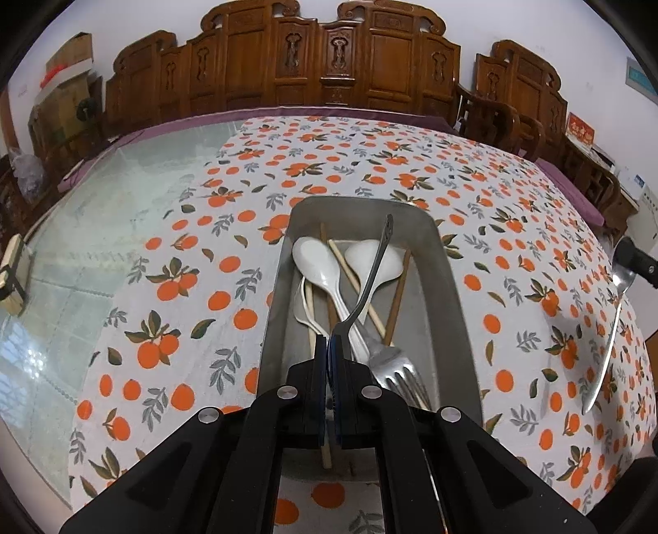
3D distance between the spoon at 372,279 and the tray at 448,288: 6.2 cm
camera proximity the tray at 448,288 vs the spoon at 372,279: the tray
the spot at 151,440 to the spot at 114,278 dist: 19.9 cm
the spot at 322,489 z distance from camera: 12.2 cm
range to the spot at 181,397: 15.3 cm
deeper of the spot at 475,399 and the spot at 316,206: the spot at 316,206
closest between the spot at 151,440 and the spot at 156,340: the spot at 151,440
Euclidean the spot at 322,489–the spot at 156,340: 17.8 cm
